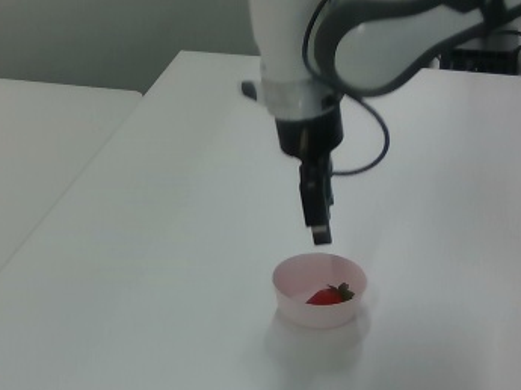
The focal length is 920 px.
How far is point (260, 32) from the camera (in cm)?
97.8
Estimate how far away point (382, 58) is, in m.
0.862
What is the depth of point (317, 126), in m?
1.031
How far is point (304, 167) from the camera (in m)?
1.066
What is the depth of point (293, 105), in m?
1.012
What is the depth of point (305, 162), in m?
1.062
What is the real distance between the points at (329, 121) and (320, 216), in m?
0.110
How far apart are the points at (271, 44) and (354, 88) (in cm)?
12.5
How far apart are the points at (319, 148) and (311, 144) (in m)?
0.011
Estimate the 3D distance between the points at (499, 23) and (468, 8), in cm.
3.3
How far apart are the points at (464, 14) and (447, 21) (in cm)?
1.5
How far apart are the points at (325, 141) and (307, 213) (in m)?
0.085
